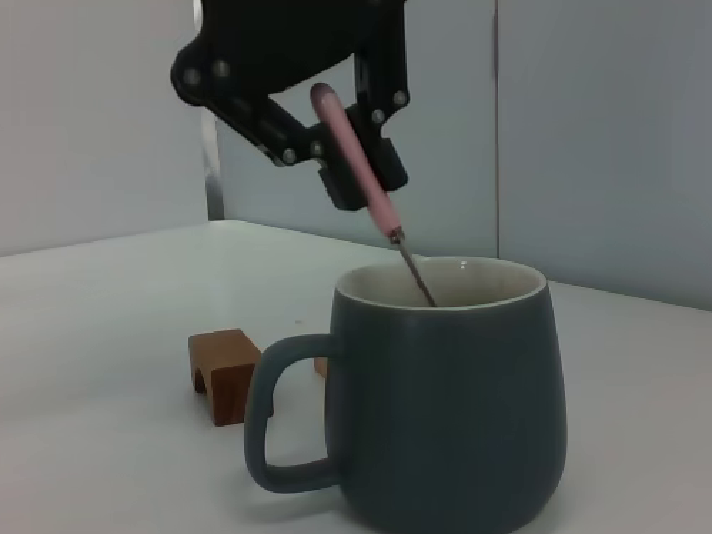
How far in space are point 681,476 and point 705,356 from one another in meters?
0.157

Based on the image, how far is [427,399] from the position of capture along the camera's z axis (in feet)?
0.972

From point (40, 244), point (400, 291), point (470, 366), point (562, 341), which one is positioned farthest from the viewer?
point (40, 244)

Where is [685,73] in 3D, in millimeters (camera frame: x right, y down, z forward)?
(212, -125, 564)

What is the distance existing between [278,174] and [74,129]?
20.8cm

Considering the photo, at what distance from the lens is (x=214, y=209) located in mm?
992

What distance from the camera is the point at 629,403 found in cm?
43.0

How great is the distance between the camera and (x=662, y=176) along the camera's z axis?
59.0 centimetres

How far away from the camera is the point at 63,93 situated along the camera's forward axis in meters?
0.844

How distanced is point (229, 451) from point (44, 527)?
3.38 inches

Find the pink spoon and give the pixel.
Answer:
(368, 180)

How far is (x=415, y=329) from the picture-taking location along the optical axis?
0.961 ft

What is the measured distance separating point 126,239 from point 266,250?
0.574 feet

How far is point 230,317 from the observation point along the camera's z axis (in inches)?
23.69

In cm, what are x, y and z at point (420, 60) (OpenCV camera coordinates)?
(5.4, -17.4, 72.9)

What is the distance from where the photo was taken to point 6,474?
1.224 ft

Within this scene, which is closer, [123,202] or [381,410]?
[381,410]

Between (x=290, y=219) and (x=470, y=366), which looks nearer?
(x=470, y=366)
